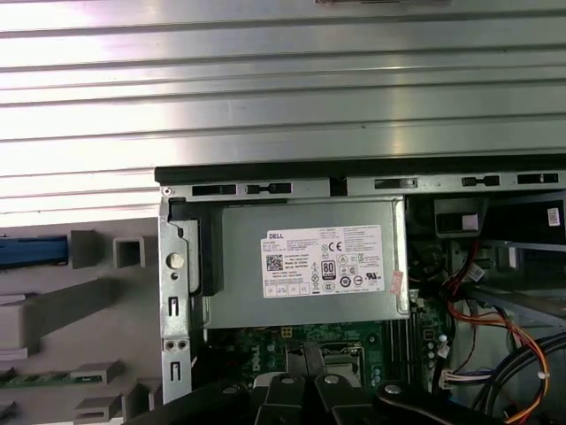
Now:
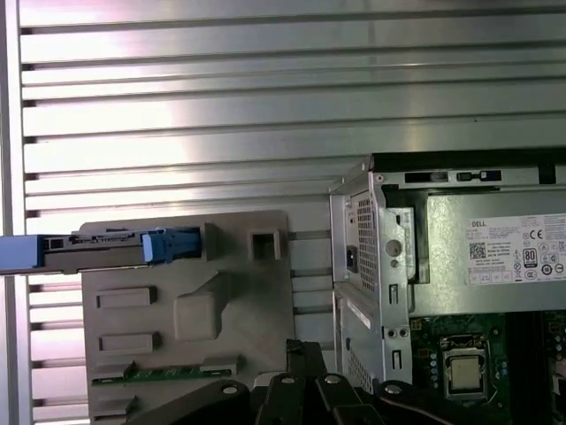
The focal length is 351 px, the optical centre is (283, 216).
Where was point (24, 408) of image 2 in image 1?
out of view
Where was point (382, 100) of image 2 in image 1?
[265, 107]
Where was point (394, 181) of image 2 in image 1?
[182, 194]
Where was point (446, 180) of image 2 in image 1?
[234, 192]
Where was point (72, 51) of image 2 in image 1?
out of view
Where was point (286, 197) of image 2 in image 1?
hidden
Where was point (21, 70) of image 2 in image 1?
out of view
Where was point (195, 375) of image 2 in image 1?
[65, 382]
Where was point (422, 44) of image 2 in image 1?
[306, 51]
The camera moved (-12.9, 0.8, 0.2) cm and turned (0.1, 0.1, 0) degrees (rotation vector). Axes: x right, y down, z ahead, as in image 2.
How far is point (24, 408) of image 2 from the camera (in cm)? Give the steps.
Same point in image 1: out of view, so can't triangulate
Depth by eye ~ 36.1 cm
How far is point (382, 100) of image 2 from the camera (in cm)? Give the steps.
Same point in image 1: (265, 107)
Lens distortion: small
Corrected for the turn = (265, 107) rotated by (-0.1, -0.1, 0) degrees = (264, 108)
Disparity in x = 264 - 382 = -118 px
Pixels from centre = 264 - 283 = -19 px
Depth = (focal length * move right - pixels from centre * move ahead) / disparity = (351 * (-12.9) - (-19) * 0.2) / (-118) = (-4527.9 - (-3.8)) / (-118) = -4524.1 / (-118) = 38.3 cm
